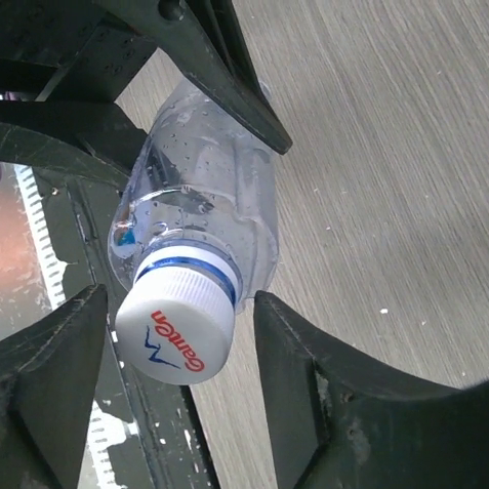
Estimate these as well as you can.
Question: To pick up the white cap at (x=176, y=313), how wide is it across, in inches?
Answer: 1.1 in

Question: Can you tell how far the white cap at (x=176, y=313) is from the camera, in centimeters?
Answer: 11.2 cm, roughly.

